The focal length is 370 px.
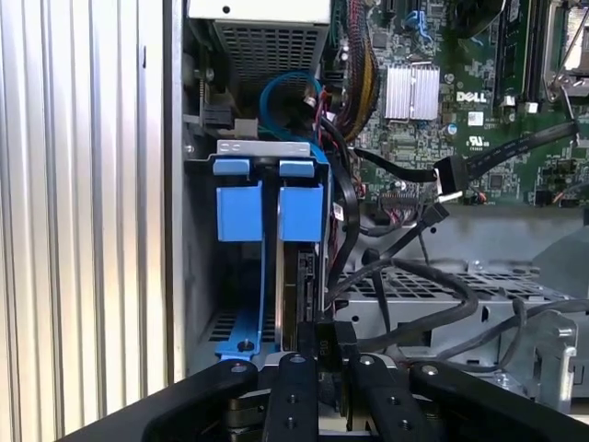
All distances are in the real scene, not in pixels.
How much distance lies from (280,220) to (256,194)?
0.02 meters

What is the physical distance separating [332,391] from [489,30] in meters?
0.32

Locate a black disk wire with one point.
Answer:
[328, 332]

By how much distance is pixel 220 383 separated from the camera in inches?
4.02

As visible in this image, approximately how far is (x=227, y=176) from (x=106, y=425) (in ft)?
0.38

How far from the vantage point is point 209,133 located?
0.19 metres

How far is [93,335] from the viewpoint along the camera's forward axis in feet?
1.09

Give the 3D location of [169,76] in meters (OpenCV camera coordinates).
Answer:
(-0.053, -0.063, 0.154)

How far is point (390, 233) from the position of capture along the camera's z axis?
1.048 feet

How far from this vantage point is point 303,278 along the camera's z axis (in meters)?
0.18

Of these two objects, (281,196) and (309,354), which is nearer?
(309,354)

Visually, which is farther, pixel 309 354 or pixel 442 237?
pixel 442 237

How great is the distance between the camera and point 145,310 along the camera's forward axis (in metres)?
0.33

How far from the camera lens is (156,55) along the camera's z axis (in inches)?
12.29

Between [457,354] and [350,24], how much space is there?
0.739 feet

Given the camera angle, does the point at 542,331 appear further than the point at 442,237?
No

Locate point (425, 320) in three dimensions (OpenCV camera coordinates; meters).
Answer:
(0.087, 0.064, 0.242)

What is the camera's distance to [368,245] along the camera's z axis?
323 mm
